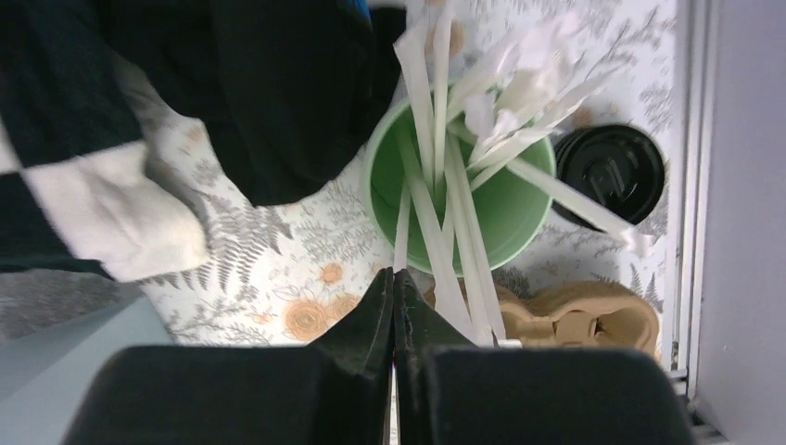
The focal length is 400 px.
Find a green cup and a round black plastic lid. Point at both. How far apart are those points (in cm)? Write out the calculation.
Green cup: pixel (512, 203), depth ≈ 25.4 cm
Round black plastic lid: pixel (610, 159), depth ≈ 34.3 cm
Offset in the image plane ≈ 11.9 cm
Depth offset = 34.3 - 25.4 = 8.9 cm
Straight-line distance = sqrt(offset in the image plane^2 + depth offset^2) = sqrt(11.9^2 + 8.9^2) = 14.9 cm
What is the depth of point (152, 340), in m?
0.370
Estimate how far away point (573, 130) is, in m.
0.368
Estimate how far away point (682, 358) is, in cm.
46.7
